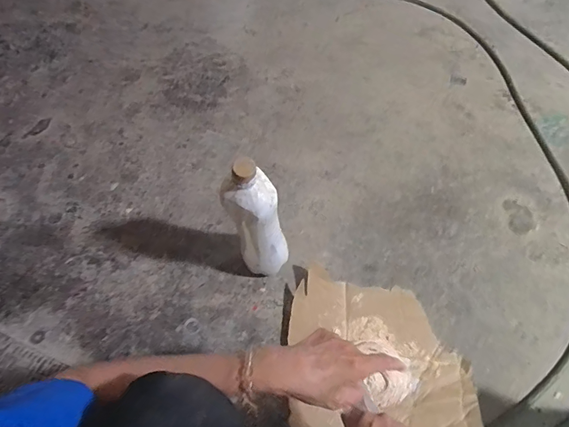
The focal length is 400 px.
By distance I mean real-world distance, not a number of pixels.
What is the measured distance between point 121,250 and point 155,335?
182mm

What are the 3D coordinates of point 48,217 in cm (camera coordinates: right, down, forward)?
(-47.1, 0.7, 79.3)

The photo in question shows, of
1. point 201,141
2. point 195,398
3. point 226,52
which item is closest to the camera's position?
point 195,398

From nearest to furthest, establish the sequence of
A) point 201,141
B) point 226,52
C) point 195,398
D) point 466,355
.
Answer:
point 195,398 → point 466,355 → point 201,141 → point 226,52

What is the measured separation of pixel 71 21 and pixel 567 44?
1.325 meters

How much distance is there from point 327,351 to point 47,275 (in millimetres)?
575

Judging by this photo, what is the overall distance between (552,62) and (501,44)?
12.8 cm

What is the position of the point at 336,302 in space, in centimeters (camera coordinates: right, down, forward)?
(8.9, 15.3, 68.5)

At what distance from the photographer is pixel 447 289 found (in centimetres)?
70.6

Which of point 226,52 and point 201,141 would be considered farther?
point 226,52

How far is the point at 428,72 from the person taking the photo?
0.958 metres

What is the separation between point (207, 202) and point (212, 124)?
0.683 feet

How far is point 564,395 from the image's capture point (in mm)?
608

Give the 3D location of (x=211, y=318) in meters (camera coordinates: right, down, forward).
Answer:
(-0.127, 0.184, 0.692)

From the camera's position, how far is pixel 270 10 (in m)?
1.101

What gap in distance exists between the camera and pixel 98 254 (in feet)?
2.476

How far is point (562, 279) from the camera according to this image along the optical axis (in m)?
0.697

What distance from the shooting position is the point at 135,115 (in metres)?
0.929

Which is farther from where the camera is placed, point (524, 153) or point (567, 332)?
point (524, 153)

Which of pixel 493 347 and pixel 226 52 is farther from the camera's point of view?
pixel 226 52

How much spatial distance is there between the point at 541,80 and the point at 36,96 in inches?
48.22

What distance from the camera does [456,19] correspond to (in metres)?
1.056

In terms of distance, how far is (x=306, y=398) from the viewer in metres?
0.401
